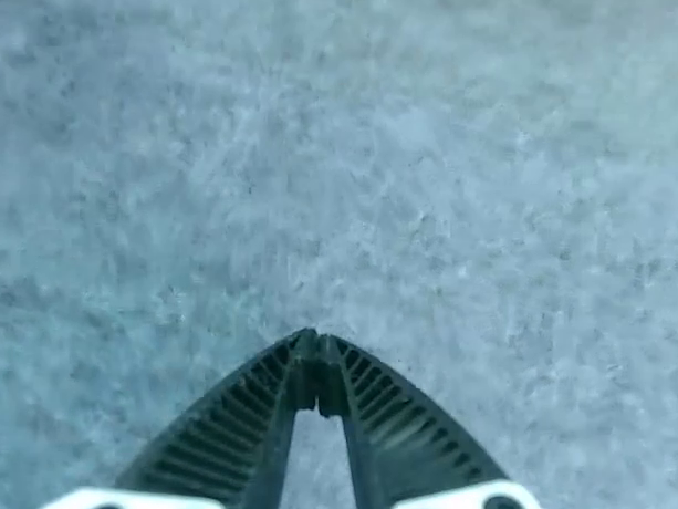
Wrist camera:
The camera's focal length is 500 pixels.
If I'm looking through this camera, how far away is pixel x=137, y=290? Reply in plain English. From where the picture was taken, pixel x=137, y=290 is about 148 mm away.
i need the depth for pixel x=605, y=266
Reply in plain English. The camera's distance to pixel x=605, y=266 comes out to 160 mm.
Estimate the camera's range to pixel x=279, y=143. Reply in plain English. Seen from the camera, pixel x=279, y=143 lies at a depth of 162 mm.
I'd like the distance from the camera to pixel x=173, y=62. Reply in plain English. The depth of pixel x=173, y=62 is 167 mm.
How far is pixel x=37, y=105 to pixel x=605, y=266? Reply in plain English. Pixel x=37, y=105 and pixel x=605, y=266 are 188 mm apart.
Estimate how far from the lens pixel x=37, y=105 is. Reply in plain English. The distance between the lens and pixel x=37, y=105 is 160 mm.
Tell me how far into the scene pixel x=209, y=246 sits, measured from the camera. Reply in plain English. The z-distance from the camera to pixel x=209, y=246 is 152 mm.
